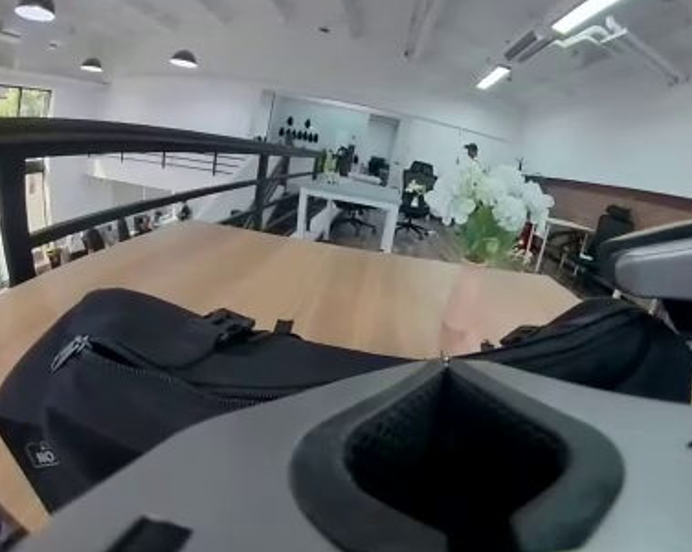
Query: Kindly provide the distance between pixel (452, 17) and pixel (314, 283). Use feet.
Result: 14.4 ft.
Query: Is pixel (246, 8) less than 29 ft away from where the picture was taken? (yes/no)
Result: Yes.
Query: I need the depth offset of pixel (379, 301) relative to pixel (654, 253), please. Use feet.
Result: 1.5 ft.
Query: From where this photo was taken, how far away is pixel (450, 257) in feet?
Result: 10.7 ft.
Query: What distance is there between pixel (591, 142) and pixel (379, 301) in feet?
Result: 13.5 ft.
Query: From where the camera is, is pixel (314, 283) the more distant one compared to pixel (452, 17)? (yes/no)
Result: No.
